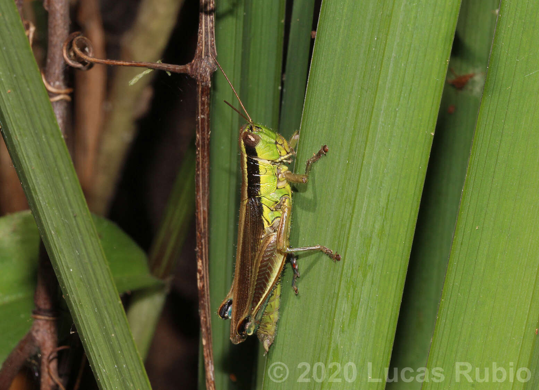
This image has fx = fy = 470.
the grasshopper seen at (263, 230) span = 3.6 centimeters
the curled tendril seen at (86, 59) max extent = 1.6 centimeters
